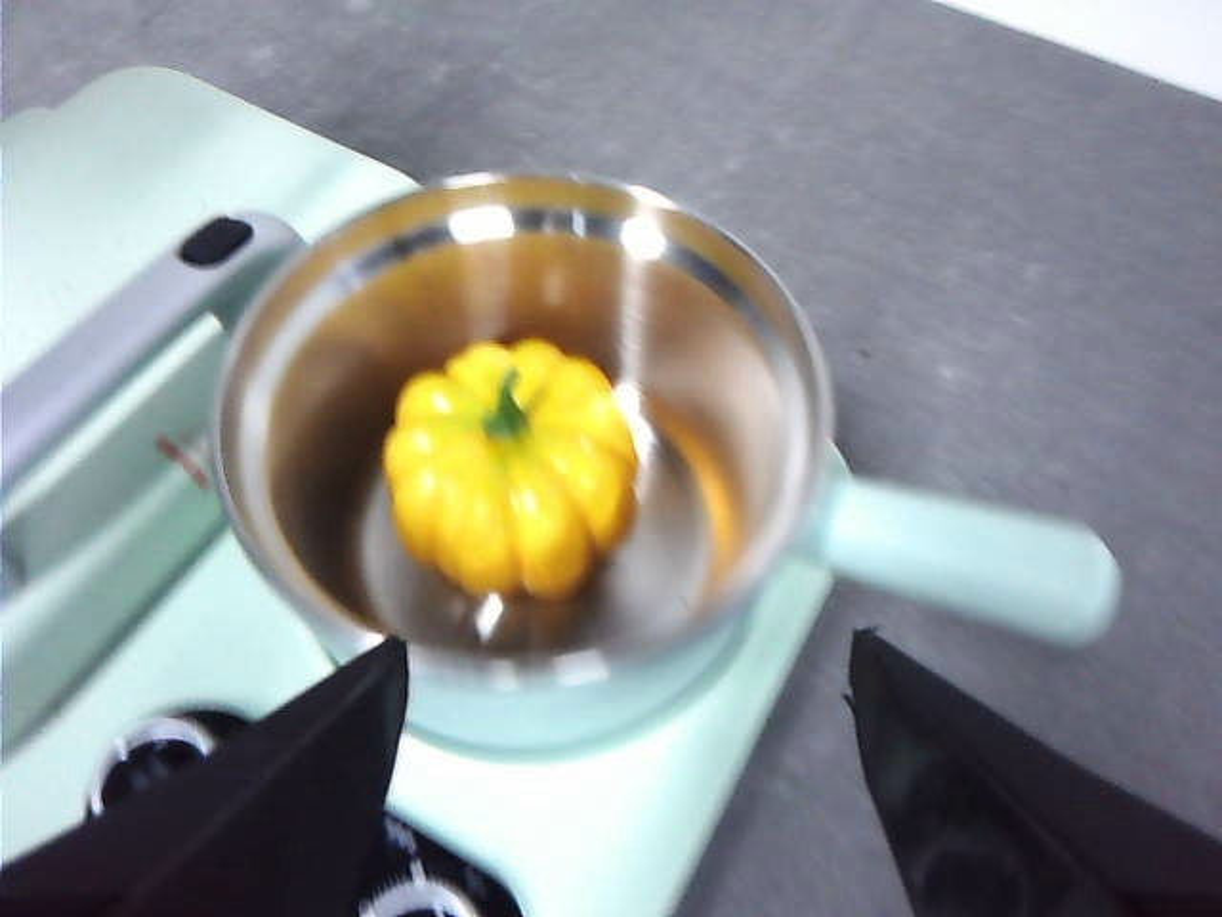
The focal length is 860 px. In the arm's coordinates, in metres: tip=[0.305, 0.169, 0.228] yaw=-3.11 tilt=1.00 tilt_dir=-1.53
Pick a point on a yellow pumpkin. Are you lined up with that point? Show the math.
Yellow pumpkin: at (510, 463)
Going straight down, the gripper lands at: (629, 867)
Error right in the image ≈ -0.036 m
Error up in the image ≈ 0.096 m
Image right, in the arm's axes = (cos(yaw), sin(yaw)) = (cos(-3.11), sin(-3.11)) = (-1.000, -0.032)
Image up, in the arm's axes = (-sin(yaw), cos(yaw)) = (0.032, -1.000)
Move = error right × image right + error up × image up = -0.036 × (-1.000, -0.032) + 0.096 × (0.032, -1.000) = (0.039, -0.095) m
New position = tip + move = (0.305, 0.169) + (0.039, -0.095) = (0.344, 0.074) m
Distance to move = √(0.039² + (-0.095)²) = 0.103 m
Lined up (within 0.02 m)? 0.103 ≥ 0.02, so no
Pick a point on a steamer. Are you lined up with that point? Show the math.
Steamer: at (554, 696)
Going straight down, the gripper lands at: (629, 867)
Error right in the image ≈ -0.017 m
Error up in the image ≈ 0.020 m
Image right, in the arm's axes = (cos(yaw), sin(yaw)) = (cos(-3.11), sin(-3.11)) = (-1.000, -0.032)
Image up, in the arm's axes = (-sin(yaw), cos(yaw)) = (0.032, -1.000)
Move = error right × image right + error up × image up = -0.017 × (-1.000, -0.032) + 0.020 × (0.032, -1.000) = (0.018, -0.019) m
New position = tip + move = (0.305, 0.169) + (0.018, -0.019) = (0.323, 0.150) m
Distance to move = √(0.018² + (-0.019)²) = 0.026 m
Lined up (within 0.02 m)? 0.026 ≥ 0.02, so no
